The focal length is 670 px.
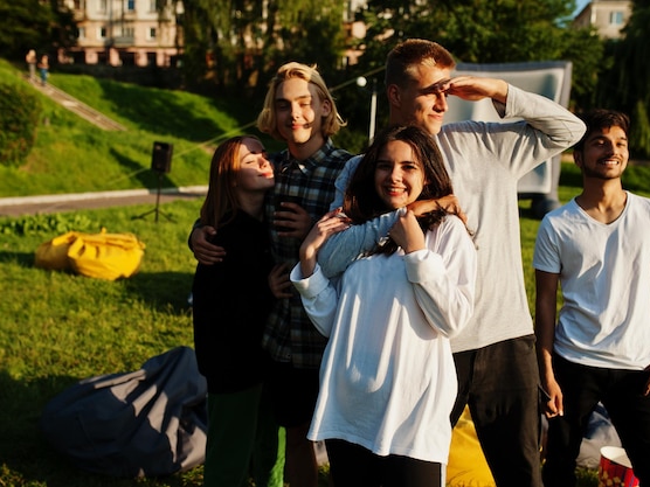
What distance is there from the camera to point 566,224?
2.70 meters

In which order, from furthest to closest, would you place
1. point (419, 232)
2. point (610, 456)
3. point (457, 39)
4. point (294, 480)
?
point (457, 39)
point (610, 456)
point (294, 480)
point (419, 232)

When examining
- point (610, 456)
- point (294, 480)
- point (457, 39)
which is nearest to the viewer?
point (294, 480)

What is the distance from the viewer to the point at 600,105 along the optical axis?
101 feet

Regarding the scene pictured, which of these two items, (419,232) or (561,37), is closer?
(419,232)

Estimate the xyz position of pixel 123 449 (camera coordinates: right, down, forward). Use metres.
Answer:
(-1.05, 1.08, 3.46)

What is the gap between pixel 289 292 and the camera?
8.03ft

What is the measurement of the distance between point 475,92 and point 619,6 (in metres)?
66.8

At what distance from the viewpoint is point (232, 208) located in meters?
2.67

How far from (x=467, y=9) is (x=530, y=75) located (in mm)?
19313

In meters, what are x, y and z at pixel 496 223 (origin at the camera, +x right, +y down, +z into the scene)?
(0.58, -0.07, 2.26)

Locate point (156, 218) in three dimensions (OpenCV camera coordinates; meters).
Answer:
(-3.14, -0.46, 12.34)

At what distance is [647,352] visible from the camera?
8.68 ft

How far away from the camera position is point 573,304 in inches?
107

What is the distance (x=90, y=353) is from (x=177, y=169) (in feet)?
55.0

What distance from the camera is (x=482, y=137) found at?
90.2 inches

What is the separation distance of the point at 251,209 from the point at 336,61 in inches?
1291

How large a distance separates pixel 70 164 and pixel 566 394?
1824 centimetres

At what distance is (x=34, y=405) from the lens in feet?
13.9

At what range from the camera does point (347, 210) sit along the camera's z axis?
2119mm

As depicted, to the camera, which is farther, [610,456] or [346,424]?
[610,456]

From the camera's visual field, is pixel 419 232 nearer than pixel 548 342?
Yes

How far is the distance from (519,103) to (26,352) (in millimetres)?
4465
